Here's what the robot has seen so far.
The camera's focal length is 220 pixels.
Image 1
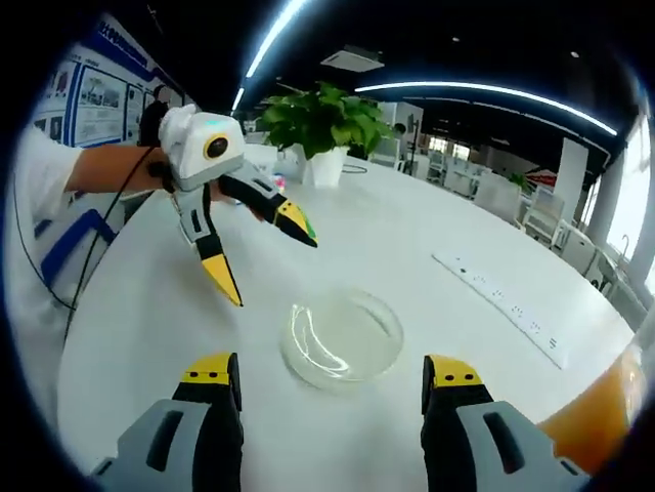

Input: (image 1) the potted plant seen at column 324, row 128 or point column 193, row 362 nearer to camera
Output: That's point column 193, row 362.
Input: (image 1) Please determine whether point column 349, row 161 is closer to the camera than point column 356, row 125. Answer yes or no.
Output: no
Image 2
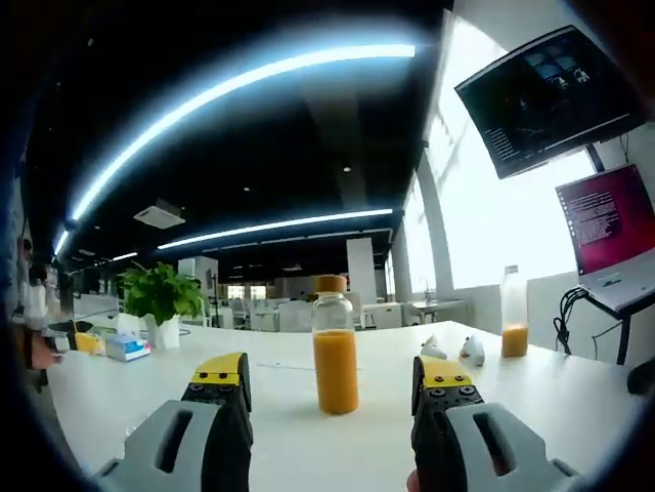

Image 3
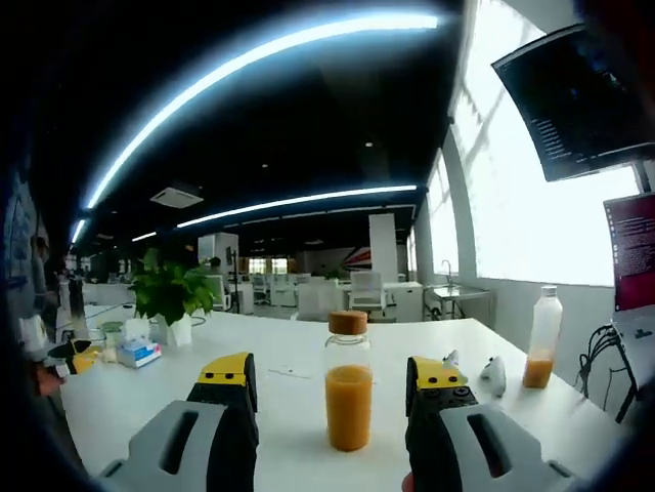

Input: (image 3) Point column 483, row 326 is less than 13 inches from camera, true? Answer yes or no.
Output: no
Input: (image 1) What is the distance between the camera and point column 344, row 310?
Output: 8.7 inches or so.
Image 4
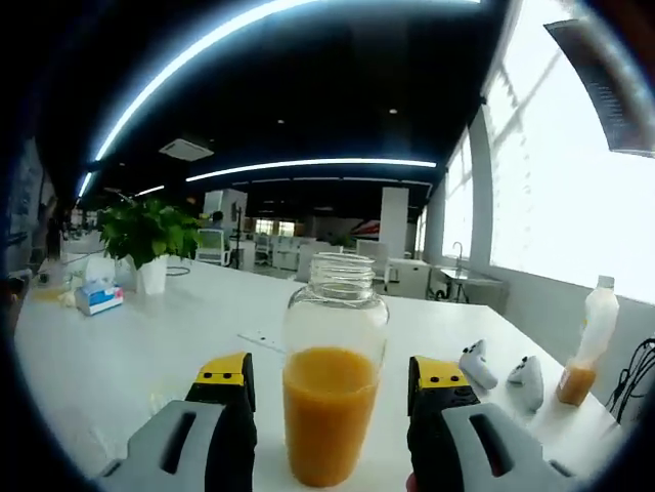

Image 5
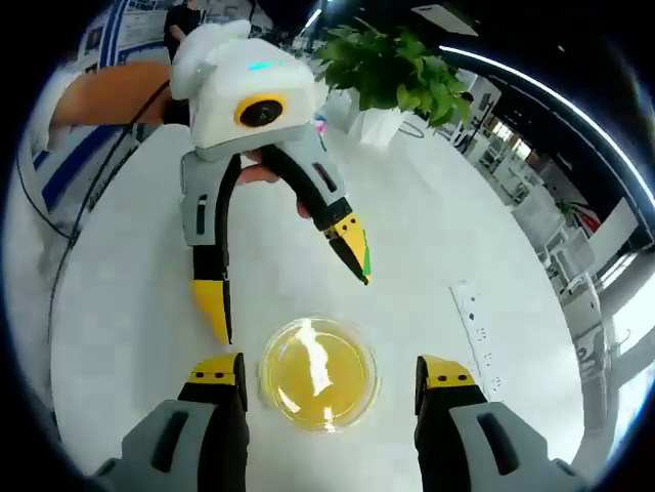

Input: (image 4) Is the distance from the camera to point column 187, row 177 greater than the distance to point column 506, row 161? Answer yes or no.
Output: yes
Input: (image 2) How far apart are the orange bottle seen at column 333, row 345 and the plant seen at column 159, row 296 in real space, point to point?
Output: Around 25.5 inches.
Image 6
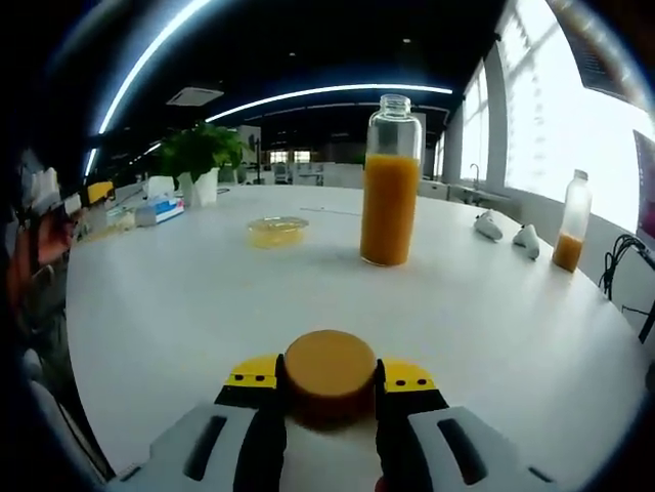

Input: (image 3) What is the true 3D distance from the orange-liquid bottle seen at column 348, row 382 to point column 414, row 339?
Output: Around 23.8 inches.
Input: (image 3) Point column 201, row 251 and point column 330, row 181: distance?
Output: Roughly 152.2 inches in a straight line.
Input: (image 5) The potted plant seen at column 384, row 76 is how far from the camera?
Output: 12.4 inches from the camera.
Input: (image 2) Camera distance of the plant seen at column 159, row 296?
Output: Roughly 21.3 inches.
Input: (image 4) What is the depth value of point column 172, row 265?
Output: Roughly 39.1 inches.
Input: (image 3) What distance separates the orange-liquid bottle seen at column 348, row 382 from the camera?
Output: Roughly 9.4 inches from the viewpoint.
